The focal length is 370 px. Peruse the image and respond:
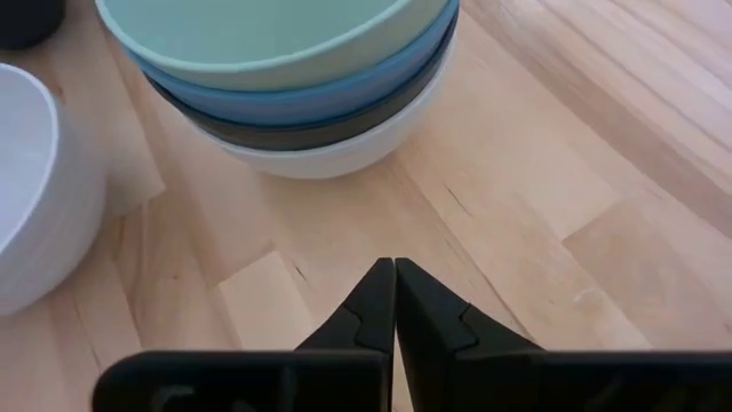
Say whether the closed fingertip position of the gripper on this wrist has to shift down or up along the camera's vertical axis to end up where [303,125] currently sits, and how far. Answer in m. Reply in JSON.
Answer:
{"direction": "up", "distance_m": 0.052}

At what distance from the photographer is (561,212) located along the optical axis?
0.693ft

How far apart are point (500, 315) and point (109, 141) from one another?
288mm

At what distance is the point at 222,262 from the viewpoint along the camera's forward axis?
8.76 inches

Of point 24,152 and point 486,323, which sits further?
point 24,152

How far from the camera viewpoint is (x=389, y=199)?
0.226 m

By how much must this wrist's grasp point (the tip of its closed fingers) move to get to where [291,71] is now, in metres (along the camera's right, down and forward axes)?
(-0.035, -0.064, 0.016)

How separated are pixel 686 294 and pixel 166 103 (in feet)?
1.144

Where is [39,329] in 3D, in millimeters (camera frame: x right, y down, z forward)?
(-194, 72, 220)

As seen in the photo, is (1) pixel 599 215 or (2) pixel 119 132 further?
(2) pixel 119 132

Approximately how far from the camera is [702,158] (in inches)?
8.47

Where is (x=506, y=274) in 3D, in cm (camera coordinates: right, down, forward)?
(7.7, 3.6, 20.1)

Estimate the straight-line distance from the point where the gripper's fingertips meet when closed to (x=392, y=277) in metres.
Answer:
0.019

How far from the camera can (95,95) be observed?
11.39 inches

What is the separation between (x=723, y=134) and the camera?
0.220 meters

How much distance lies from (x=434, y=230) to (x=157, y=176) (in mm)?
188

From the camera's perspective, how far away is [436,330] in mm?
67

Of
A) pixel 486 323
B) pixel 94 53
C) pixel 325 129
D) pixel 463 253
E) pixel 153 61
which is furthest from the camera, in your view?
pixel 94 53

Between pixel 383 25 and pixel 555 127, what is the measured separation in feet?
0.534

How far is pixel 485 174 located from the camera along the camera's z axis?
226 mm

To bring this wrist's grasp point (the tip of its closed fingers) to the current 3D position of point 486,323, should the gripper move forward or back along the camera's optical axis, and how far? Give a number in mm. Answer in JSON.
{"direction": "back", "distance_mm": 41}

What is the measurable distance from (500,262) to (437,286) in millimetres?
132

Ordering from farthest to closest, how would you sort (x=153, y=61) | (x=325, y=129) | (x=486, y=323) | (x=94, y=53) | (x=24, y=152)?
1. (x=94, y=53)
2. (x=24, y=152)
3. (x=325, y=129)
4. (x=153, y=61)
5. (x=486, y=323)

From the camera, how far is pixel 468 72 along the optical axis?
0.257 meters

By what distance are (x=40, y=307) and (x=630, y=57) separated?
1.352 feet

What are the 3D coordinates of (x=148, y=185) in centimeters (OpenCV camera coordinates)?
(-14.6, -1.5, 25.0)

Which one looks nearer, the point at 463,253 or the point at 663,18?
the point at 463,253
